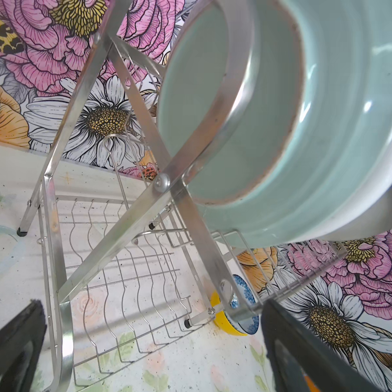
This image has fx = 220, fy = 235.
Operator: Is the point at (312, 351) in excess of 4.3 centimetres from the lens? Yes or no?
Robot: Yes
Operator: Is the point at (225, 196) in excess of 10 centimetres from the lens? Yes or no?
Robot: Yes
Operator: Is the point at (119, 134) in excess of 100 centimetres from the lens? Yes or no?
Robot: No
